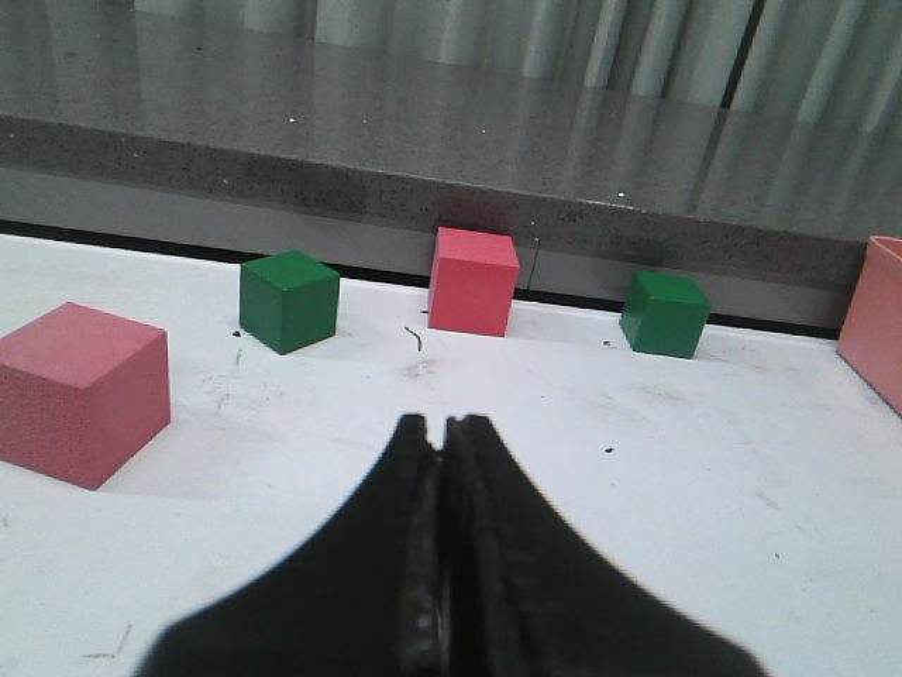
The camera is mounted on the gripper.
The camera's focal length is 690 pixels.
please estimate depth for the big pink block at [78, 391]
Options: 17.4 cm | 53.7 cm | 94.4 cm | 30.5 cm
30.5 cm
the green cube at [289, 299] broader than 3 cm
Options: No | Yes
Yes
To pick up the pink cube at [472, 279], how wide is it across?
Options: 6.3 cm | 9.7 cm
6.3 cm
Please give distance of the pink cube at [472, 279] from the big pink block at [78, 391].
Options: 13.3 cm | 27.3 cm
27.3 cm
